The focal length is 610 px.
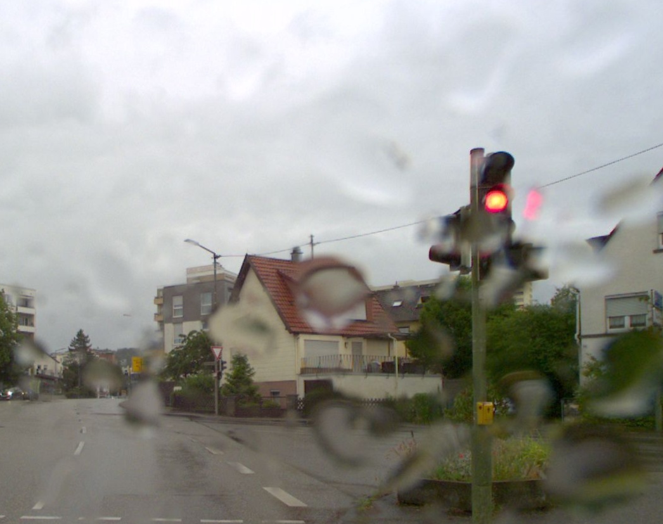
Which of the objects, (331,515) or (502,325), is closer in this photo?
(331,515)

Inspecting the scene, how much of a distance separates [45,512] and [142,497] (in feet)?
5.05

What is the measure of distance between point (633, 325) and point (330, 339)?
13.6 m

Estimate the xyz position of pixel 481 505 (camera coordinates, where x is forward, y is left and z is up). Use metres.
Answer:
(6.95, -1.57, -2.60)

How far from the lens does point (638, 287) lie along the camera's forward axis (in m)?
26.5

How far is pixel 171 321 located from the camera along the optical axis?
63060mm

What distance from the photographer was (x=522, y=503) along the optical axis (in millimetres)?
7067

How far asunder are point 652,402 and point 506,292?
70.9ft

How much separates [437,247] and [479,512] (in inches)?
110

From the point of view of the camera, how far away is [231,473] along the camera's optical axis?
10.2 m

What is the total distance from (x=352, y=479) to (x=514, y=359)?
22.9 metres

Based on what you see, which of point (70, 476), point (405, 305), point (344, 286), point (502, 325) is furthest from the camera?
point (405, 305)

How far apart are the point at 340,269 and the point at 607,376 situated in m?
19.5

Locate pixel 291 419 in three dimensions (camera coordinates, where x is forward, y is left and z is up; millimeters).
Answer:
(26612, 1707, -6687)

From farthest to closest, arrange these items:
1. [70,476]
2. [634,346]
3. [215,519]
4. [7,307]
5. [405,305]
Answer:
[7,307] → [405,305] → [634,346] → [70,476] → [215,519]

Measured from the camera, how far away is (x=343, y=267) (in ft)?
136

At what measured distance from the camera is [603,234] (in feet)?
102

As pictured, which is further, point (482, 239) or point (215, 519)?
point (215, 519)

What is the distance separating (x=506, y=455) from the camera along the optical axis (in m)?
7.55

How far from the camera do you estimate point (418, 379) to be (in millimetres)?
34068

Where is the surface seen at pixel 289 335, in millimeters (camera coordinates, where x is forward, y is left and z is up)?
(33588, 2323, -3811)

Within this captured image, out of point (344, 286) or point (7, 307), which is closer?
point (344, 286)

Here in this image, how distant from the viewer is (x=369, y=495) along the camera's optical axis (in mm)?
8264
